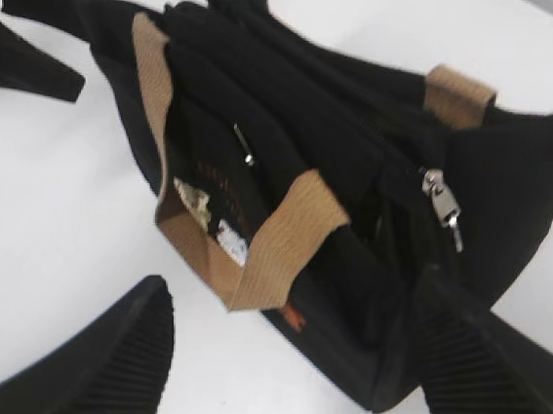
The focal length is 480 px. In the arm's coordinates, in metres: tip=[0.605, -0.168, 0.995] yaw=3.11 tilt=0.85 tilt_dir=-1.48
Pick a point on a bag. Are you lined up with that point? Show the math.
Bag: at (279, 235)
Going straight down, the gripper lands at: (333, 378)
Gap right in the image ~ -0.016 m
Gap up in the image ~ 0.053 m
Image right, in the arm's axes = (cos(yaw), sin(yaw)) = (cos(3.11), sin(3.11)) = (-1.000, 0.032)
Image up, in the arm's axes = (-sin(yaw), cos(yaw)) = (-0.032, -1.000)
Move = gap right * image right + gap up * image up = -0.016 * (-1.000, 0.032) + 0.053 * (-0.032, -1.000) = (0.014, -0.054) m
Target = tip + move = (0.605, -0.168) + (0.014, -0.054) = (0.619, -0.222) m
Length of the move = sqrt(0.014**2 + (-0.054)**2) = 0.056 m
Lined up (within 0.02 m)? 0.056 >= 0.02, so no
